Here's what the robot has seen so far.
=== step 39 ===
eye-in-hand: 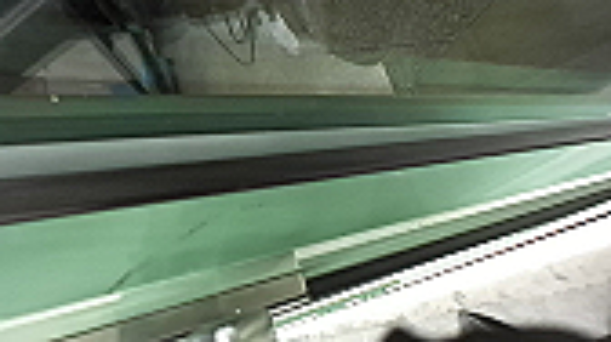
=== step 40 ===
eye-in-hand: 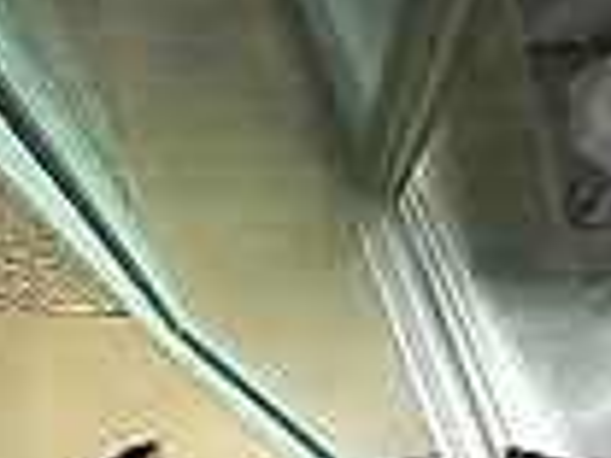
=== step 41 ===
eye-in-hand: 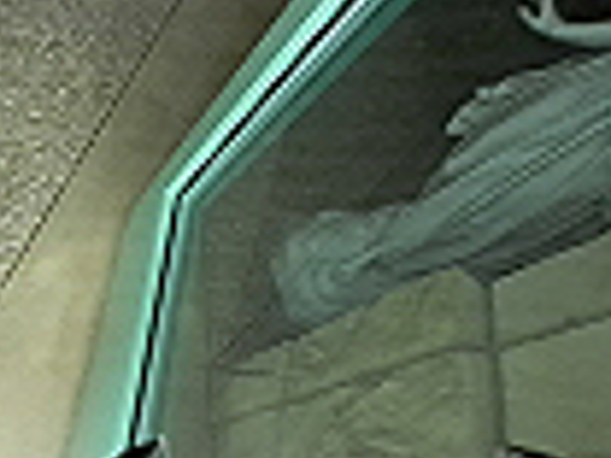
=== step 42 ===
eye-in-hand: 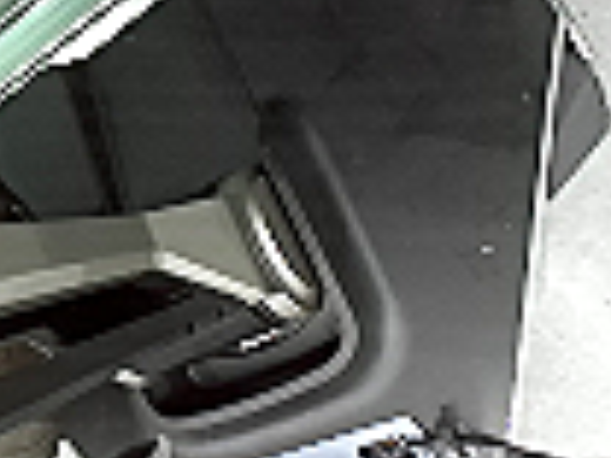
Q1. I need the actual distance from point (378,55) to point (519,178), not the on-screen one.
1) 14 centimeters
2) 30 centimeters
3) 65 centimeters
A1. 1) 14 centimeters

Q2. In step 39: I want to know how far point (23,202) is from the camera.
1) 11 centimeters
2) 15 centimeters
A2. 2) 15 centimeters

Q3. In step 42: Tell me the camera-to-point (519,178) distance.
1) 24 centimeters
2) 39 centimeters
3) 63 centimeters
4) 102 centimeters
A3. 2) 39 centimeters

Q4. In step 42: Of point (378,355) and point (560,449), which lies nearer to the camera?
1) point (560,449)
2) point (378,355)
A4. 2) point (378,355)

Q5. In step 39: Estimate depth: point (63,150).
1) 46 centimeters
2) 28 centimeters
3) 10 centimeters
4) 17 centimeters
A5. 4) 17 centimeters

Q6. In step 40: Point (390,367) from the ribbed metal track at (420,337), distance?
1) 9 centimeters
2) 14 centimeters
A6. 1) 9 centimeters

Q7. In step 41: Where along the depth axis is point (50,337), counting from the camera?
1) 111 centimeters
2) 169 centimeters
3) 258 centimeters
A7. 1) 111 centimeters

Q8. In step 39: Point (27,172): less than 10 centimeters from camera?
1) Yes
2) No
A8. 2) No

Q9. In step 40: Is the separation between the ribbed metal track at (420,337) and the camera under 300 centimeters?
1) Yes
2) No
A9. 1) Yes

